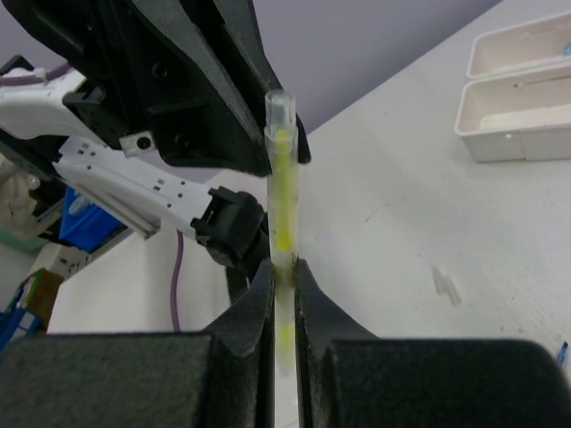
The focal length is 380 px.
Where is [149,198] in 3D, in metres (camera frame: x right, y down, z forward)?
(-0.168, -0.020, 0.469)

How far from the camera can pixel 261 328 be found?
3.27 inches

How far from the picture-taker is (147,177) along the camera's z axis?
1.557 feet

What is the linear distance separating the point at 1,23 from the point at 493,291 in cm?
74.4

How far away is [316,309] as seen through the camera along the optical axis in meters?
0.093

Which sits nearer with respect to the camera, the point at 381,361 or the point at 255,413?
the point at 381,361

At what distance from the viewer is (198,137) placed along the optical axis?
15.1 cm

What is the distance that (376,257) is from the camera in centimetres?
48.7

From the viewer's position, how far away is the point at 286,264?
131mm

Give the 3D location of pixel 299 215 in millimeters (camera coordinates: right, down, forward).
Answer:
(22, 2, 612)

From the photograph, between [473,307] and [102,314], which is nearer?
[473,307]

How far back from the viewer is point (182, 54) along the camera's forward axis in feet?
0.399

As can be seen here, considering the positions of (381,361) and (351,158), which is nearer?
(381,361)

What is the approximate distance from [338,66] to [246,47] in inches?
24.37

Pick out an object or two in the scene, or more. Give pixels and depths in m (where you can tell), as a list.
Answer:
- trays (514, 121)
- small clear cap (447, 285)
- yellow pen (281, 170): 0.110 m

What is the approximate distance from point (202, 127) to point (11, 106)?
0.332m

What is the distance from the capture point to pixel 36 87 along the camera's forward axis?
1.123 ft

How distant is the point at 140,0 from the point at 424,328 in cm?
39.2
